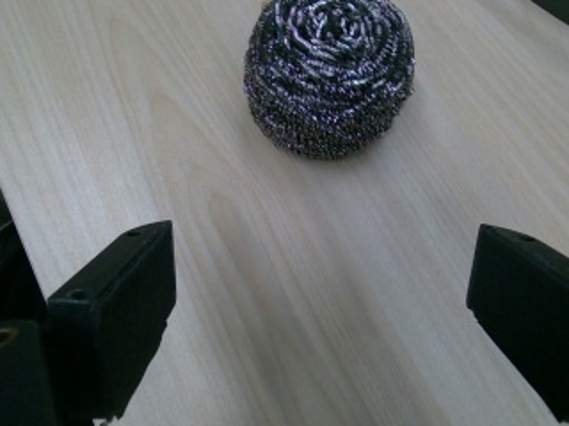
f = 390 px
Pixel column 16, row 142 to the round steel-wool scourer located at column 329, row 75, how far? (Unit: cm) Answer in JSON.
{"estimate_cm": 12.6}
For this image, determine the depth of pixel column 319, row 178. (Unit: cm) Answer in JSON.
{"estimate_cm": 15.4}
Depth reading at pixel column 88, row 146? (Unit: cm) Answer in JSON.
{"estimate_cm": 15.3}
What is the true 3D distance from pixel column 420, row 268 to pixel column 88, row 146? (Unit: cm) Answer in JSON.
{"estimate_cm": 13.9}
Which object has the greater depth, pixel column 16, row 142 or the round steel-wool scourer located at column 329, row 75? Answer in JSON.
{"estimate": "pixel column 16, row 142"}
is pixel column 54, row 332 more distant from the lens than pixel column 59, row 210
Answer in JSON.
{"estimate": false}
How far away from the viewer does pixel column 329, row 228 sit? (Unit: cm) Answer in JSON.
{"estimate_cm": 14.9}
